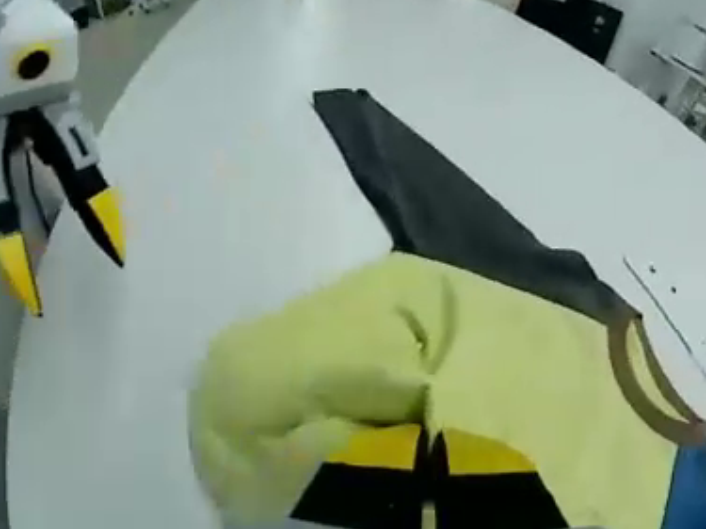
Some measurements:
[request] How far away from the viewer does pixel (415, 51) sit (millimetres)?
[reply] Pixel (415, 51) sits about 681 mm away.
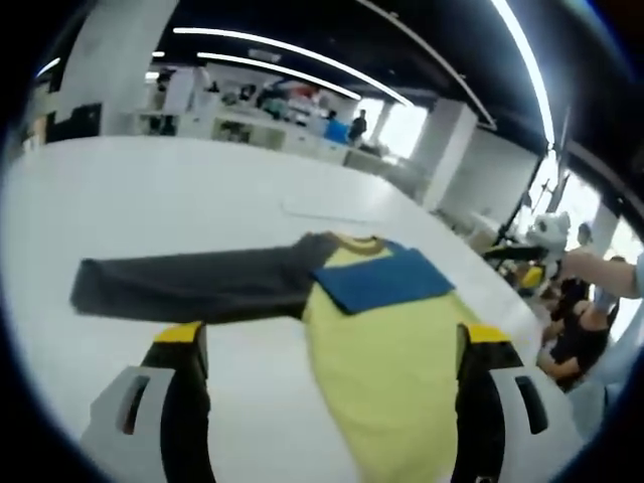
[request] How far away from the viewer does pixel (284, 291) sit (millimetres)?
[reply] Pixel (284, 291) sits about 264 mm away.
